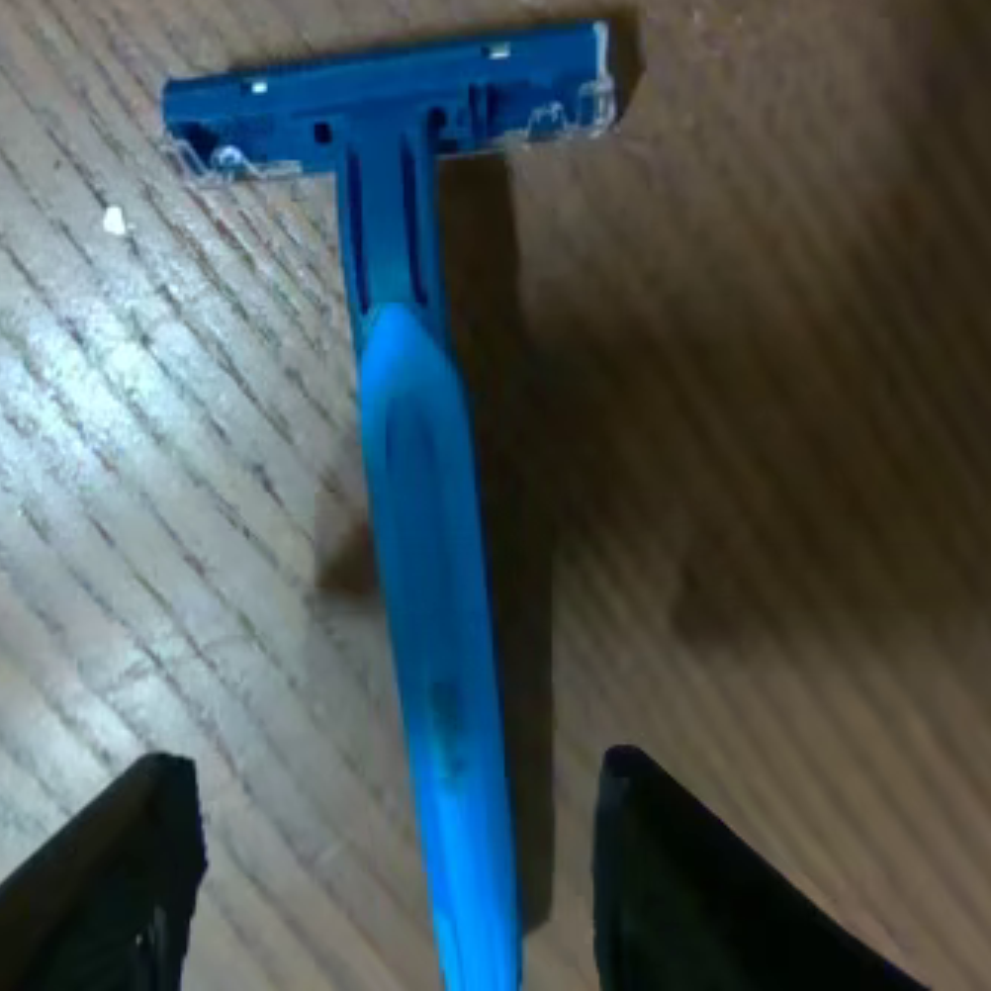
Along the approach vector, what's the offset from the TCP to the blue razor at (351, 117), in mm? 30mm.
